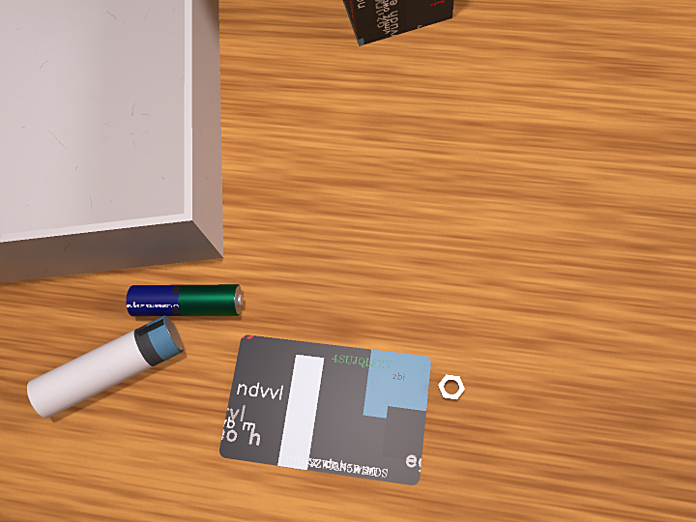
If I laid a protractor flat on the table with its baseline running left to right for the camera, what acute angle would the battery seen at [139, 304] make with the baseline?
About 1 degree.
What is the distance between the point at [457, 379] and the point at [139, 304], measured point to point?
About 144 mm.
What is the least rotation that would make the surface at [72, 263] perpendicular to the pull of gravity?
About 90 degrees.
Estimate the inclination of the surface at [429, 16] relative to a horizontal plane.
About 90 degrees.
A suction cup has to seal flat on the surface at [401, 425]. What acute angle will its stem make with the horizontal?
About 90 degrees.
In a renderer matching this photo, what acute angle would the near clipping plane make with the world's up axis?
About 70 degrees.
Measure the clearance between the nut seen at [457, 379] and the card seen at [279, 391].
About 4 mm.
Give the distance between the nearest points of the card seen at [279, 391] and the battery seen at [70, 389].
About 24 mm.
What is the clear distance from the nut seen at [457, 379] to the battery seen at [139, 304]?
About 94 mm.
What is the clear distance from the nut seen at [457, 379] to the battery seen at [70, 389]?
About 113 mm.
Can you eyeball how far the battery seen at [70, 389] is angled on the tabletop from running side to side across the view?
About 26 degrees.
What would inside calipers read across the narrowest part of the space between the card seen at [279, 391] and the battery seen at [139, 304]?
About 9 mm.
